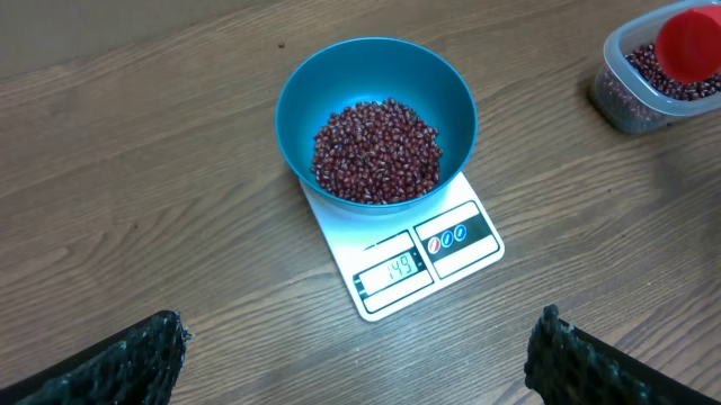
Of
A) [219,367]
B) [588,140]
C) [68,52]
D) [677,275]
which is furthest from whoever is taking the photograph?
[68,52]

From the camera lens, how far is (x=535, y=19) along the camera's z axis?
48.6cm

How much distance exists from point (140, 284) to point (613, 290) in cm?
45.7

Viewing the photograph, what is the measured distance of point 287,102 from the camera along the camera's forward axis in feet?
1.039

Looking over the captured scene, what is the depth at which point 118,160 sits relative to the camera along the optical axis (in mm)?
406

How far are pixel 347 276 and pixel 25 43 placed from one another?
1.528ft

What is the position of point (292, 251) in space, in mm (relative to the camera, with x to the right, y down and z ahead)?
(-70, 47, 365)

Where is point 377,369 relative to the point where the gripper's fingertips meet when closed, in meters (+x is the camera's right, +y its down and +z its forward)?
(0.015, 0.113, 0.228)

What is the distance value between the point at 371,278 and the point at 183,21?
16.48 inches

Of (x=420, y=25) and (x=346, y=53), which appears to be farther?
(x=420, y=25)

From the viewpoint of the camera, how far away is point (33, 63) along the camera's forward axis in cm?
44.7

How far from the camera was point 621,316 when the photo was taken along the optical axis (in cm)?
34.0

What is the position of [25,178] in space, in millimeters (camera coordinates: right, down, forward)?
(-371, -28, 398)

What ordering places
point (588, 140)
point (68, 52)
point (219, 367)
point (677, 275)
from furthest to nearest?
point (68, 52) → point (588, 140) → point (677, 275) → point (219, 367)

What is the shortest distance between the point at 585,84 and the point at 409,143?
26.0 cm

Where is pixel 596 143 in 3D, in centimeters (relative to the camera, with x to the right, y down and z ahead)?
(26.5, -6.8, 41.1)

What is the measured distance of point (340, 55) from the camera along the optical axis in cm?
33.9

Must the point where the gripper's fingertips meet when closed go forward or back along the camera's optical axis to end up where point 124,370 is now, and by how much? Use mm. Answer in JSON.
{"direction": "back", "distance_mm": 22}

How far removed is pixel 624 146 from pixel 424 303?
29.3 cm

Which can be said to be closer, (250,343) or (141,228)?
(250,343)

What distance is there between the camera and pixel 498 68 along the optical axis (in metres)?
0.454

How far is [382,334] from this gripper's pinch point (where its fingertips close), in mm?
255

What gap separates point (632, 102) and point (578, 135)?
5.9 centimetres

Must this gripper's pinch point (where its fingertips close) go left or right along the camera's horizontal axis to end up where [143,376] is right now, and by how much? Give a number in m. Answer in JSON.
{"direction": "left", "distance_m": 0.047}

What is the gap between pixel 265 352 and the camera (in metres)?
0.329

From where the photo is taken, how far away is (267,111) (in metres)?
0.430

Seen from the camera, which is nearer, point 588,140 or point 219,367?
point 219,367
